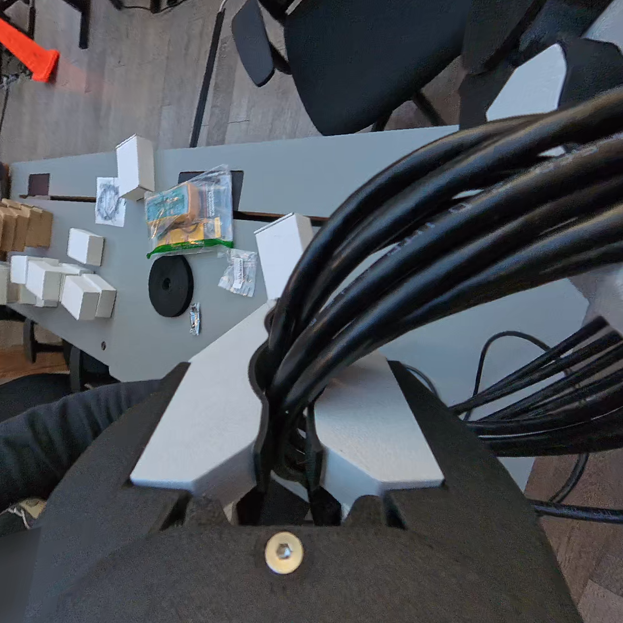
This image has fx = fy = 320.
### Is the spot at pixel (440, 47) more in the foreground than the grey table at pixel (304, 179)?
No

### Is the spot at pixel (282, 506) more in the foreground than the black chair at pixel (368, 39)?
Yes

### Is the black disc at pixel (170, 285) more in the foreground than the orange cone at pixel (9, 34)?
Yes

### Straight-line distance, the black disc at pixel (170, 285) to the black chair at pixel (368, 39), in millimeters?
840 mm

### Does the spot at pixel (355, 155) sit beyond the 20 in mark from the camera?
Yes

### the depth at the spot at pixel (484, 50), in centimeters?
12.1 cm

